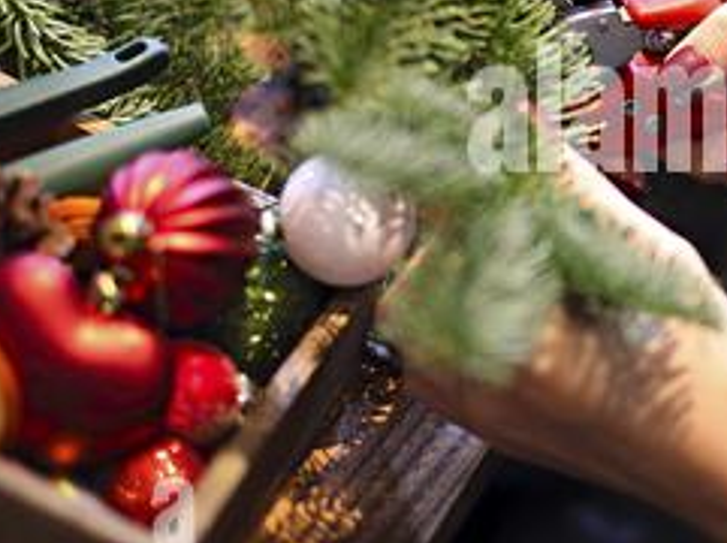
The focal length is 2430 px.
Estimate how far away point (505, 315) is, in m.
0.825
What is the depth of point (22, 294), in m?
0.831
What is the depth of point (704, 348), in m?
0.898
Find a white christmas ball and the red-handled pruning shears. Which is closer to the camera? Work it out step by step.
White christmas ball: pixel (342, 227), depth ≈ 90.1 cm
Red-handled pruning shears: pixel (686, 4), depth ≈ 99.6 cm
Depths: 90.1 < 99.6
Closer to the camera: white christmas ball
